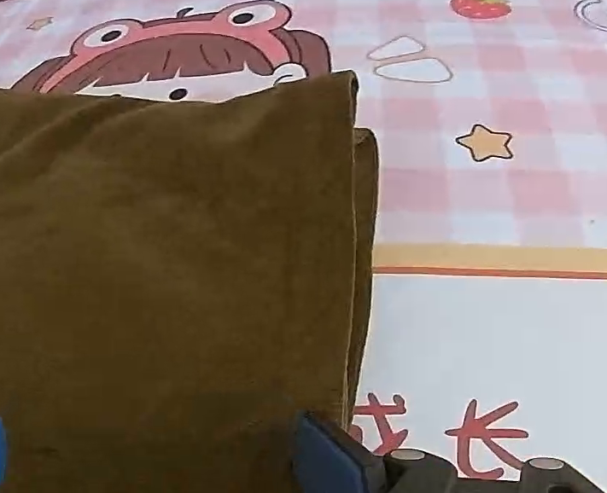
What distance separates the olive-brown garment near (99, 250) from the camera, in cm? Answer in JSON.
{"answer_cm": 21.9}

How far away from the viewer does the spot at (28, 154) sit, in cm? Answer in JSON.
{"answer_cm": 25.9}

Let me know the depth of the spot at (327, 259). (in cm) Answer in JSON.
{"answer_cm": 20.5}

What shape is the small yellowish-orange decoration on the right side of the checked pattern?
It is a five-pointed star with rounded points.

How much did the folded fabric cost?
The photo doesn't show what the fabric cost, so I can't tell.

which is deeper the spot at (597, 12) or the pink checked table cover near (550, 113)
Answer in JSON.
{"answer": "spot at (597, 12)"}

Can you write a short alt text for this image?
A folded brown cloth lies on a pink and white checked surface with cartoon drawings and red Chinese characters, with part of a gripper at the bottom edge.

